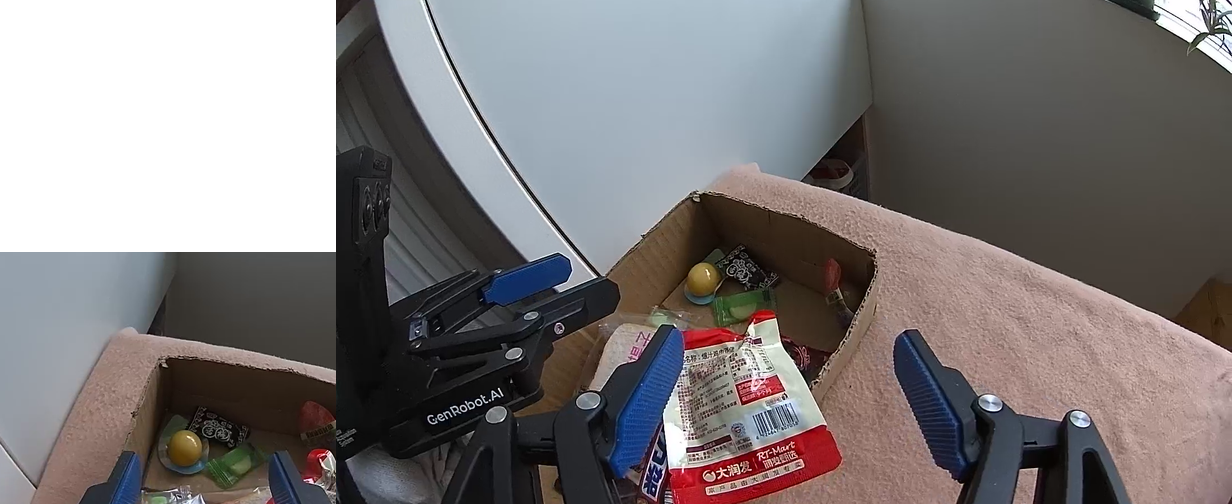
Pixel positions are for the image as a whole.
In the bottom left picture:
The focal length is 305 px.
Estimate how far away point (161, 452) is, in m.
0.229
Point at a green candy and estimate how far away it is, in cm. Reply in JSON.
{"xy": [236, 466], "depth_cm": 22.6}
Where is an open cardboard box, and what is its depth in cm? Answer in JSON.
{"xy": [260, 375], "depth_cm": 23.2}
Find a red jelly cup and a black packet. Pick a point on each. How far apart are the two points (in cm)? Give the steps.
Red jelly cup: pixel (320, 424), depth ≈ 23.1 cm
Black packet: pixel (218, 429), depth ≈ 24.2 cm
Offset across the image ≈ 8.2 cm
Depth offset = 24.2 - 23.1 = 1.1 cm
Straight-line distance = √(offset across the image² + depth offset²) = √(8.2² + 1.1²) = 8.3 cm
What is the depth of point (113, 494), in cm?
8.9
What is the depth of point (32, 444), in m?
0.202
